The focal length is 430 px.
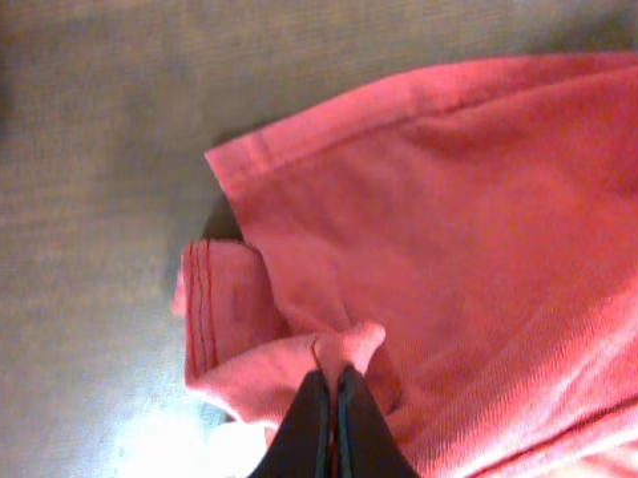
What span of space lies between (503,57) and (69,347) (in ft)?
0.801

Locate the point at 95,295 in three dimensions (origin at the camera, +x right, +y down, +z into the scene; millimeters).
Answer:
(-109, 28, 216)

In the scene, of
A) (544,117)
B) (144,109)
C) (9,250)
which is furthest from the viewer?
(9,250)

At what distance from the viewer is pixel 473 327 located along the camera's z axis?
17.6cm

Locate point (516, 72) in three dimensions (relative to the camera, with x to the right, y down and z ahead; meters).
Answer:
(0.079, -0.067, 0.168)

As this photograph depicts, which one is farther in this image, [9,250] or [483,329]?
[9,250]

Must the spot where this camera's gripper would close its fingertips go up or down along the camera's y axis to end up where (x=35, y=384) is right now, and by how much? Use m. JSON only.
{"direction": "down", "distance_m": 0.043}

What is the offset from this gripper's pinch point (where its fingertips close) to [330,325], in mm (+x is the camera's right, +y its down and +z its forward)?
(1, 3, 87)

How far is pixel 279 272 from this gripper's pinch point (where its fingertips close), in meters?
0.096

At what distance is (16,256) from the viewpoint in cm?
21.6

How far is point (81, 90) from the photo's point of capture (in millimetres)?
192

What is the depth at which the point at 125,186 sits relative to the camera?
20.0 centimetres

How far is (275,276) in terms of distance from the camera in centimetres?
18.7

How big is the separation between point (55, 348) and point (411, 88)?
21.6 cm

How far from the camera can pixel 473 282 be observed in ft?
0.588

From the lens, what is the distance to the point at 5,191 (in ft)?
0.682

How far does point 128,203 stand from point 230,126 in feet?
0.199

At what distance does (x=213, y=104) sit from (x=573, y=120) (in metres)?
0.149

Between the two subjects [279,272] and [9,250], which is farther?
[9,250]

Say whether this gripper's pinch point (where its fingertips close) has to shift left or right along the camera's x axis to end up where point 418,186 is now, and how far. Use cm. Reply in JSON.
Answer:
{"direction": "right", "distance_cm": 3.8}

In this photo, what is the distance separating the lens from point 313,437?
6.5 cm

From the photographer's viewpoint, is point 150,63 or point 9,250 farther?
point 9,250

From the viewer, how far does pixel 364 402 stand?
7.5cm

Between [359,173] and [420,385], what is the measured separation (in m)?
0.092

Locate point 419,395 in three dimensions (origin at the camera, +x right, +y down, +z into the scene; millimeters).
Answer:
(41, 63, 171)

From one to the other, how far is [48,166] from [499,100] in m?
0.201

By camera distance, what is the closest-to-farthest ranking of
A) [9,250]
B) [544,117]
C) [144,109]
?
[544,117] < [144,109] < [9,250]
